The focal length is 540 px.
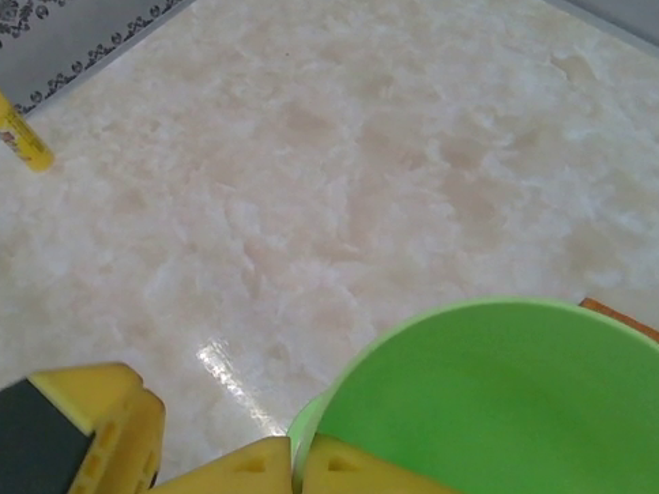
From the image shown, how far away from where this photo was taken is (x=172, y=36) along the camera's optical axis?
579 millimetres

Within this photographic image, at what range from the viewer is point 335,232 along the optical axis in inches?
18.11

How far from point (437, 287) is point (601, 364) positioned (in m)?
0.323

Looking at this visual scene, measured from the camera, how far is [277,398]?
40.0 centimetres

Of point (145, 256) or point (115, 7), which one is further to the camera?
point (115, 7)

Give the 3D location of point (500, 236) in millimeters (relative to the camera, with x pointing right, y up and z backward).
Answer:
(139, 9, -451)

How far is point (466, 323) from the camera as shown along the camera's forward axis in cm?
11.3

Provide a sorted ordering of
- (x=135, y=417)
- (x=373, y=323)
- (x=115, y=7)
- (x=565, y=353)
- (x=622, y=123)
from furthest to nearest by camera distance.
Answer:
(x=115, y=7)
(x=622, y=123)
(x=373, y=323)
(x=135, y=417)
(x=565, y=353)

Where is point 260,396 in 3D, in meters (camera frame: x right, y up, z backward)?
(-0.052, -0.114, -0.401)

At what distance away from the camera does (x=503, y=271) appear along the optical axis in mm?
436

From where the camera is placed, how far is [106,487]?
201 mm

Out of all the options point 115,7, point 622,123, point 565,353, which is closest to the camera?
point 565,353

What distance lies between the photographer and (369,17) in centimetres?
57.1

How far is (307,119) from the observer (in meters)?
0.516

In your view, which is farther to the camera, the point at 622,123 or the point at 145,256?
the point at 622,123

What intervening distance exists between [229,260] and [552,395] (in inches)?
14.08

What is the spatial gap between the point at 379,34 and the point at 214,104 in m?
0.183

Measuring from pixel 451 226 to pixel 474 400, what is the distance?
337mm

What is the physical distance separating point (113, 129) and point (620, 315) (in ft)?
1.561

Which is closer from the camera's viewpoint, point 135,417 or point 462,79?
point 135,417

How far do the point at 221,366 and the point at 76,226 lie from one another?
0.647 feet

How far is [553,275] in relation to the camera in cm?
43.2

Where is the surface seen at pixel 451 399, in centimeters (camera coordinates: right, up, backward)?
(2.9, -3.7, -13.1)
